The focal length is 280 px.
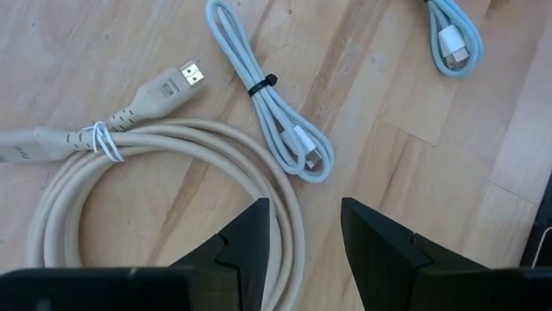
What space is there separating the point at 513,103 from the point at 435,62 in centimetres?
6.8

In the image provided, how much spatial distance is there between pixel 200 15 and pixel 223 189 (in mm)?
107

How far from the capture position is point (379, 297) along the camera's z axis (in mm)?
74

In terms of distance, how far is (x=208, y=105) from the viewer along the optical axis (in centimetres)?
16.8

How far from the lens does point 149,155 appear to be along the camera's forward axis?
0.529 ft

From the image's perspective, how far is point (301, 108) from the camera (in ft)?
0.578

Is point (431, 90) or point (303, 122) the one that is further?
point (431, 90)

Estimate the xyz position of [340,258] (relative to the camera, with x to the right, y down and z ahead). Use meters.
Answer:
(0.039, 0.063, 0.176)

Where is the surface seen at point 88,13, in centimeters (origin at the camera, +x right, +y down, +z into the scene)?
(-11.1, -8.4, 16.1)

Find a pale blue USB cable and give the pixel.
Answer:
(276,112)

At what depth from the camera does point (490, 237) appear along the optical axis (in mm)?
192

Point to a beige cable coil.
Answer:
(163, 199)

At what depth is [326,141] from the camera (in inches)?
6.60

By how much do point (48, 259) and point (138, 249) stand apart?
0.149 ft

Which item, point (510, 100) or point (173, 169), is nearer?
point (173, 169)

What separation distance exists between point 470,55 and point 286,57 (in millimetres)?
115

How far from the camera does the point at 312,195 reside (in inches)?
6.90

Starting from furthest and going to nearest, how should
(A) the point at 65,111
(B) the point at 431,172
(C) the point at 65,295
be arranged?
(B) the point at 431,172
(A) the point at 65,111
(C) the point at 65,295

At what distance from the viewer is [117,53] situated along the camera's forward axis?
0.162m
